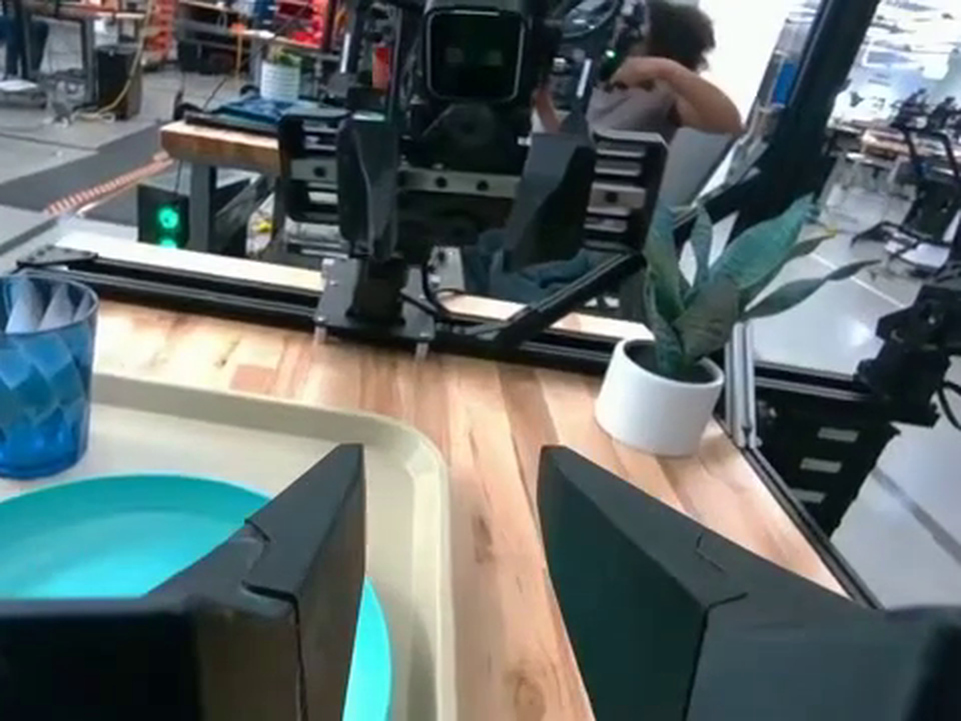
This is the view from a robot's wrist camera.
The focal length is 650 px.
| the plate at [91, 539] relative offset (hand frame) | left 0.194 m, then down 0.165 m, then forward 0.217 m |
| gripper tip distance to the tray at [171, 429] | 0.435 m |
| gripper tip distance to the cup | 0.387 m |
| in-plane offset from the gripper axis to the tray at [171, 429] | left 0.194 m, then down 0.160 m |
